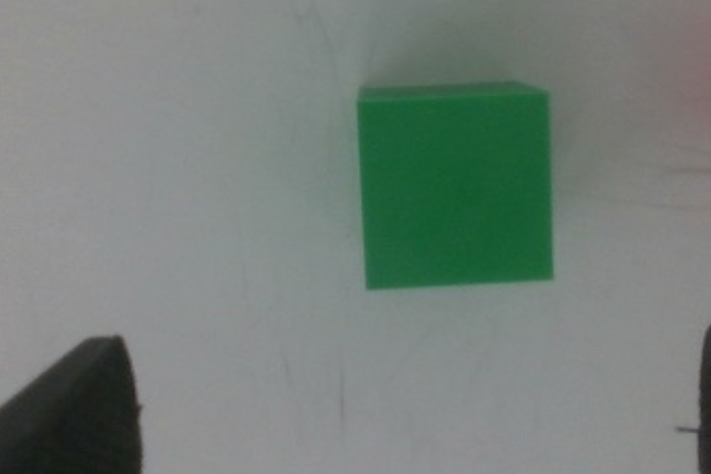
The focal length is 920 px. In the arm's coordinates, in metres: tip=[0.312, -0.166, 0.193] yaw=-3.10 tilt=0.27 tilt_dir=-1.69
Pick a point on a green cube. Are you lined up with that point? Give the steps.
Green cube: at (452, 137)
Going straight down, the gripper lands at: (403, 225)
Offset right in the picture: about 0.013 m
Offset up in the picture: about 0.021 m
Picture right, in the arm's axes = (cos(yaw), sin(yaw)) = (cos(-3.10), sin(-3.10)) = (-0.999, -0.042)
Picture up, in the arm's axes = (-sin(yaw), cos(yaw)) = (0.042, -0.999)
Move = offset right * picture right + offset up * picture up = 0.013 * (-0.999, -0.042) + 0.021 * (0.042, -0.999) = (-0.012, -0.022) m
Target = tip + move = (0.312, -0.166) + (-0.012, -0.022) = (0.300, -0.188) m
Distance to move = sqrt((-0.012)^2 + (-0.022)^2) = 0.025 m
Lined up (within 0.02 m)? 0.025 >= 0.02, so no
